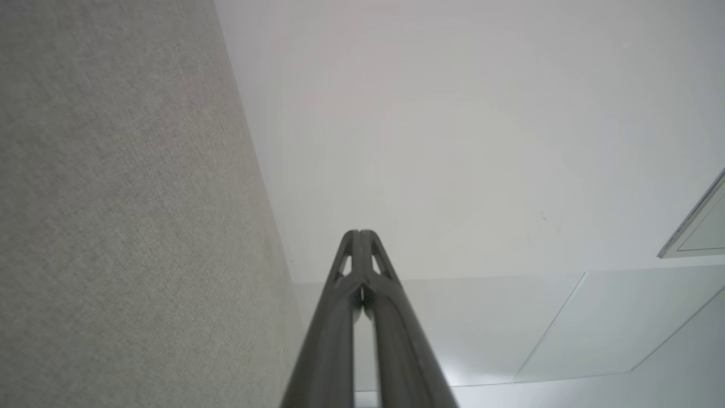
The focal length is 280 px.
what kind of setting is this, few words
Indoors, a plain white-walled room
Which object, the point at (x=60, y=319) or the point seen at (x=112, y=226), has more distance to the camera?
The point seen at (x=112, y=226).
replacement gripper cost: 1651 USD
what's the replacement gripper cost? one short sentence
The replacement gripper costs 1651 USD.
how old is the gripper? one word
Unknown
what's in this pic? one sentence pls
A grey gripper points into a mostly empty view, with a speckled grey surface on the left and plain white wall and panels on the right.
